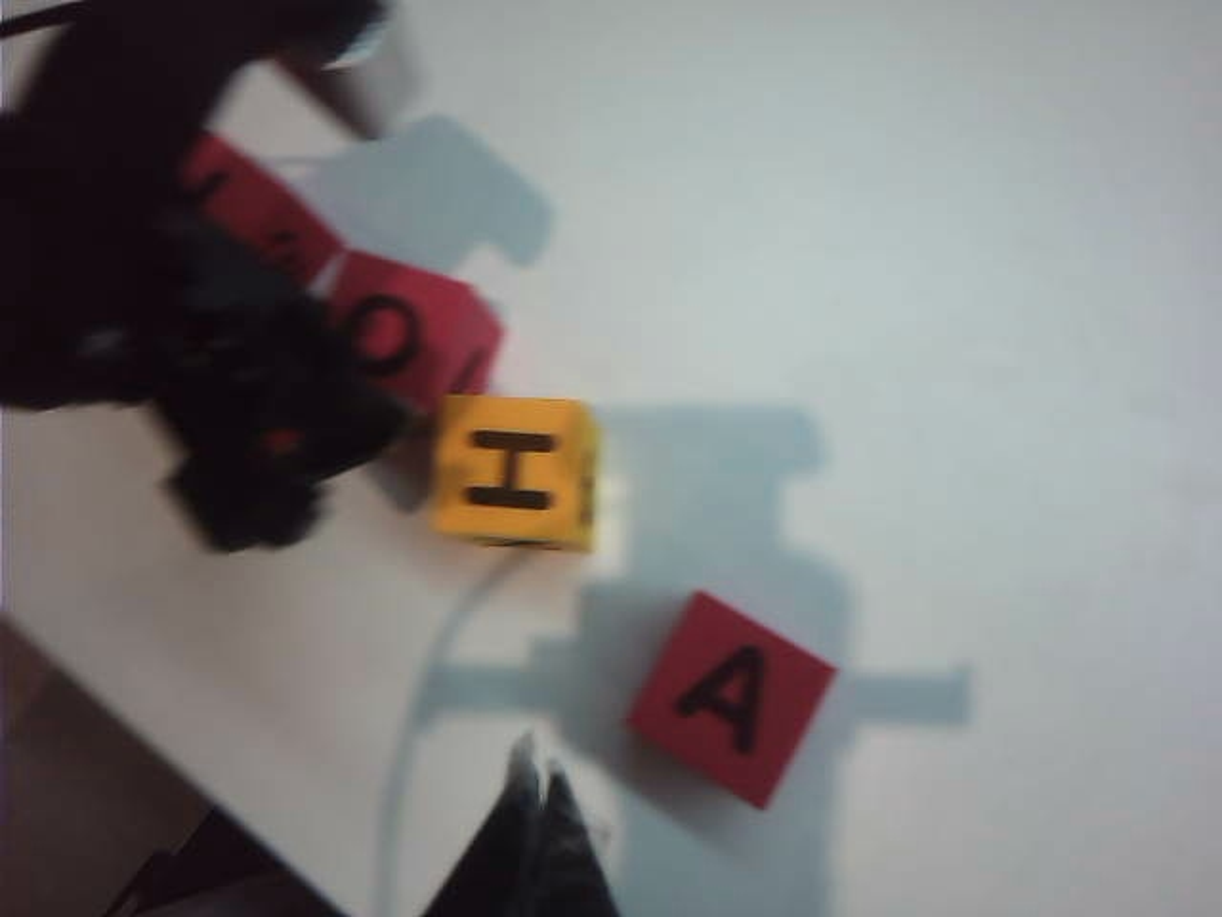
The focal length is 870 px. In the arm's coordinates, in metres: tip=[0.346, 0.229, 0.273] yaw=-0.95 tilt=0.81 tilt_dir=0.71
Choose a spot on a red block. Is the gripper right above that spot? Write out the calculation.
Red block: pixel (426, 335)
Spot straight below the gripper: (654, 720)
Error right in the image ≈ -0.082 m
Error up in the image ≈ 0.131 m
Image right, in the arm's axes = (cos(yaw), sin(yaw)) = (cos(-0.95), sin(-0.95)) = (0.582, -0.813)
Image up, in the arm's axes = (-sin(yaw), cos(yaw)) = (0.813, 0.582)
Move = error right × image right + error up × image up = -0.082 × (0.582, -0.813) + 0.131 × (0.813, 0.582) = (0.059, 0.143) m
Target = tip + move = (0.346, 0.229) + (0.059, 0.143) = (0.405, 0.372) m
Distance to move = √(0.059² + 0.143²) = 0.155 m
Lined up (within 0.02 m)? 0.155 ≥ 0.02, so no
